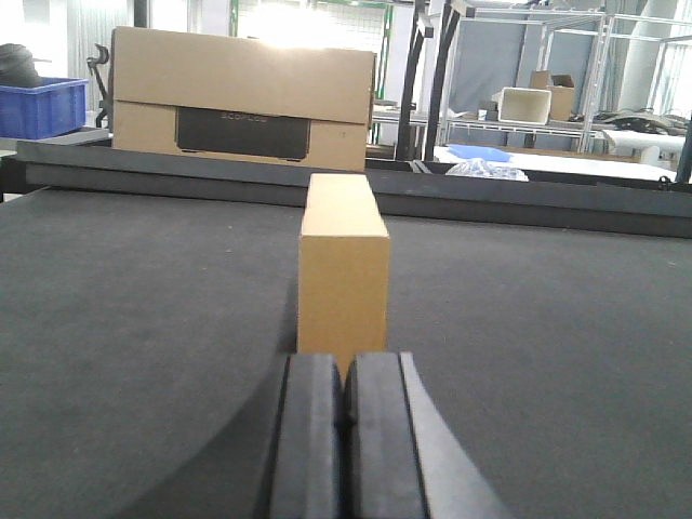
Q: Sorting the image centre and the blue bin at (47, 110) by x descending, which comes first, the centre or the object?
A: the centre
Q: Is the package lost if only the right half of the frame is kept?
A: yes
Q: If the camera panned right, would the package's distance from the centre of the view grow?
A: yes
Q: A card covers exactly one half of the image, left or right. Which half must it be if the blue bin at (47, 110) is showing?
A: right
